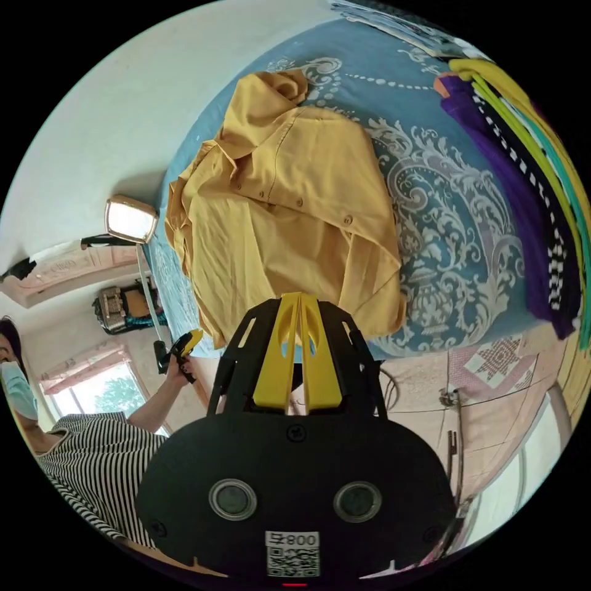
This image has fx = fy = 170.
- Measure the straight-line distance from the spot at pixel [179, 416] to the spot at pixel [285, 170].
A. 266.8 cm
B. 427.7 cm
- B
- Which one is more in the foreground, the spot at pixel [208, 341] or the spot at pixel [408, 203]?
A. the spot at pixel [408, 203]
B. the spot at pixel [208, 341]
- A
- 60 cm: is the spot at pixel [389, 201] farther than that from the camera?
A. No
B. Yes
- A
- Estimate depth: the spot at pixel [179, 416].
A. 538.2 cm
B. 256.2 cm
- B
- Give me the range from the camera to the spot at pixel [406, 214].
A. 24.5 cm
B. 38.4 cm
- A
- Where along the depth axis is the spot at pixel [363, 274], counting from the camera?
A. 8.3 cm
B. 4.3 cm
C. 15.8 cm
D. 30.3 cm
- D
- dist the spot at pixel [208, 341] to the spot at pixel [408, 203]?
A. 91.7 cm
B. 52.7 cm
C. 30.3 cm
D. 159.3 cm
- A
- the depth at the spot at pixel [285, 170]?
A. 7.3 cm
B. 15.4 cm
C. 32.2 cm
- C
